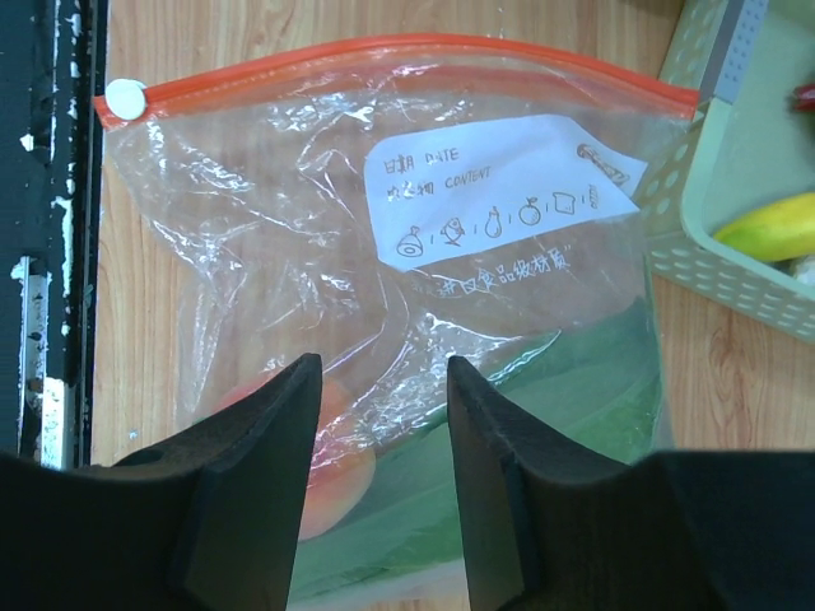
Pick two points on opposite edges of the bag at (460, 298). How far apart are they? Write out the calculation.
Real size ~ 22.9 cm
Opposite edges: (179, 366), (644, 254)
Size in pixels = sqrt((644 - 179)**2 + (366 - 254)**2) = 478 px
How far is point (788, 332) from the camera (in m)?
0.306
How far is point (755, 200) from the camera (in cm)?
31.3
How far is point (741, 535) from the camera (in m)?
0.030
